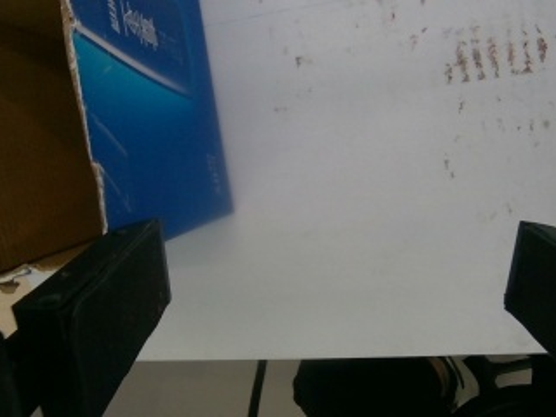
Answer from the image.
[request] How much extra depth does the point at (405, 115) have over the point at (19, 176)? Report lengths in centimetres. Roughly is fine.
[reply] 5 centimetres.
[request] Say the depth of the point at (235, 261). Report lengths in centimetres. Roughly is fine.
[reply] 34 centimetres.
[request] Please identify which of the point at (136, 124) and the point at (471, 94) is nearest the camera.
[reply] The point at (136, 124).
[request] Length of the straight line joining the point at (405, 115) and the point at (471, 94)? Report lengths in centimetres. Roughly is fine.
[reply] 5 centimetres.
